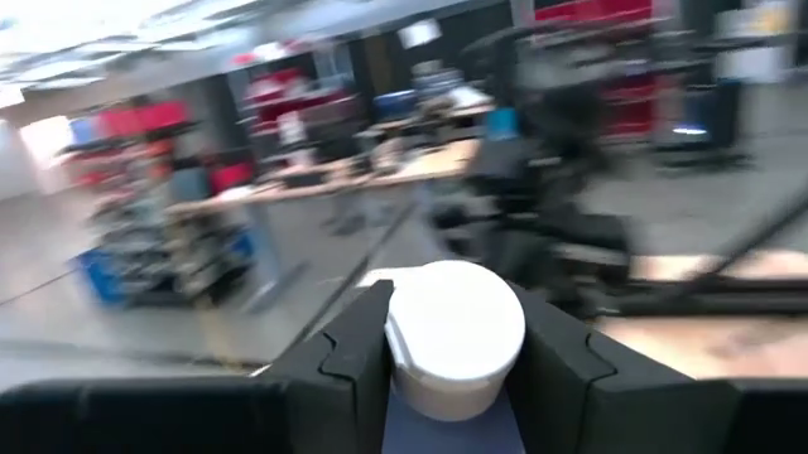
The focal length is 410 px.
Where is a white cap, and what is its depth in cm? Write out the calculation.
Pixel: (451, 334)
Endpoints: (444, 261), (470, 419)
Size in pixels = sqrt((470 - 444)^2 + (419 - 261)^2) = 160 px
Actual size: about 3.3 cm
Distance from the camera = focal length * actual size / size in pixels = 410 * 3.3 / 160 = 8.5 cm
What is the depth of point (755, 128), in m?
3.673
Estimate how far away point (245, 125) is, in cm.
466.0
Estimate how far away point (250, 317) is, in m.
2.657
